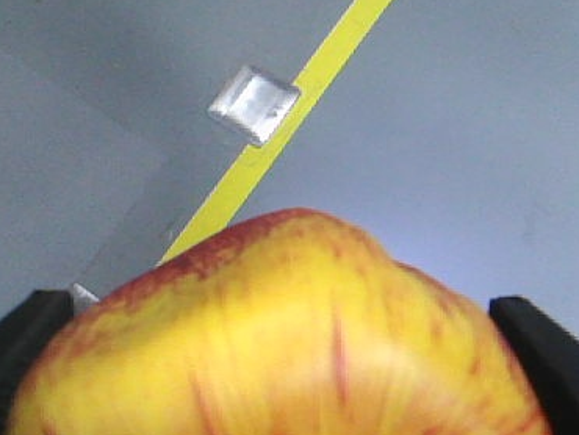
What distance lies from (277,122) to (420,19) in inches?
11.19

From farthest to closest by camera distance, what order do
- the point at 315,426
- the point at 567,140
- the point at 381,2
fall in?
1. the point at 381,2
2. the point at 567,140
3. the point at 315,426

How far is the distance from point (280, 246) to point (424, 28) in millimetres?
1176

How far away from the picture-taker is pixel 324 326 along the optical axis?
90 millimetres

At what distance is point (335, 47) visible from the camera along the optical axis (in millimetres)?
1238

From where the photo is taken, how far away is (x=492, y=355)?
0.10 meters

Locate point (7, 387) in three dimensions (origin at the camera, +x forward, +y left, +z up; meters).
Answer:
(0.094, 0.034, -0.020)

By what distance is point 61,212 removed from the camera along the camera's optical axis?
1.24 meters

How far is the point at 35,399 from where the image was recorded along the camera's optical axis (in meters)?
0.09

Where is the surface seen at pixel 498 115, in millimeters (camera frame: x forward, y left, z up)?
(1142, -308, 153)

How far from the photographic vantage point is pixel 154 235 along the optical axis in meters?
1.19

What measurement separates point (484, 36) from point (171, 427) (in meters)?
1.19

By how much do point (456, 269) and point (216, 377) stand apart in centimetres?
102.0

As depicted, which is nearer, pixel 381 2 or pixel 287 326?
pixel 287 326

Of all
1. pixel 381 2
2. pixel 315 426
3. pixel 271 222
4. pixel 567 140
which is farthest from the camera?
pixel 381 2

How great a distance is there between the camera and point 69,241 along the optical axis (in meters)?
1.22

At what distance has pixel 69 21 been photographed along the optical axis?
1.37 meters

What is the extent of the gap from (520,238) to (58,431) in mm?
1044

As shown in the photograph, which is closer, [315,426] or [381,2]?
[315,426]

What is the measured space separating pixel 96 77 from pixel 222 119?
253mm

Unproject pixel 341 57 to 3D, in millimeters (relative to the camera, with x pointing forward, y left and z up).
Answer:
(1229, -83, 259)

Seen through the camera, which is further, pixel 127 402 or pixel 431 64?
pixel 431 64

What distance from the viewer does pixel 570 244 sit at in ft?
3.47
